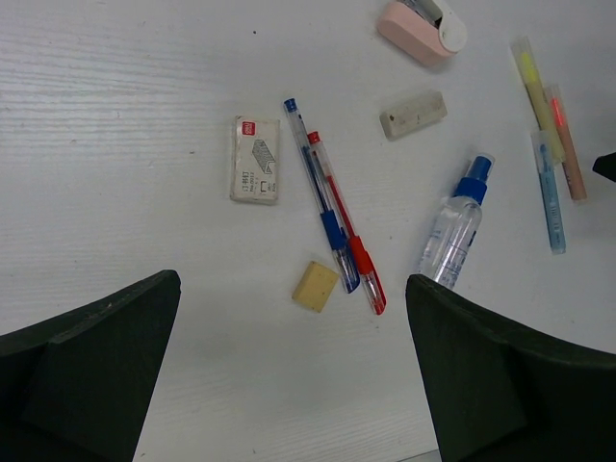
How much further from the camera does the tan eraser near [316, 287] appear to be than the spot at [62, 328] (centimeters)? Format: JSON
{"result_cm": 18.6}

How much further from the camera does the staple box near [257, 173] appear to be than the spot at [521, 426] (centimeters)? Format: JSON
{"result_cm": 18.0}

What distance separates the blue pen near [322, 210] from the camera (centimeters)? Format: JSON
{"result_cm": 27.9}

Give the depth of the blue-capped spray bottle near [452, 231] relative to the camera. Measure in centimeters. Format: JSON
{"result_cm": 29.6}

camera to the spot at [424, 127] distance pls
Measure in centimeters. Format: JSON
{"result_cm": 30.6}

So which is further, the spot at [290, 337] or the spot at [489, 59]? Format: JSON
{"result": "spot at [489, 59]"}

